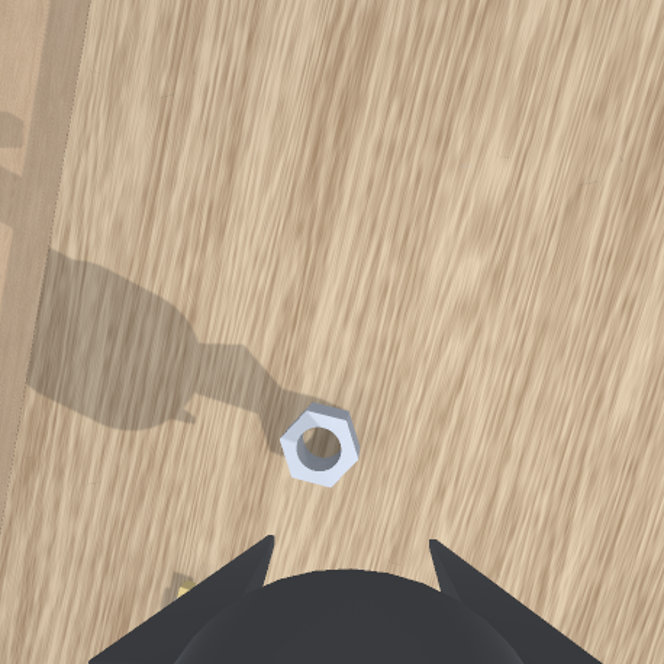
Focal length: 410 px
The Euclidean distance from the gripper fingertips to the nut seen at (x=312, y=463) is 0.068 m.
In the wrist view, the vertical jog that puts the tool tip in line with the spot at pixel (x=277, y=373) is 0.060 m up.
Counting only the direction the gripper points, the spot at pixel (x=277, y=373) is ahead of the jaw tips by 0.074 m.
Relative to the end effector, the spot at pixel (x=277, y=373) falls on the left.
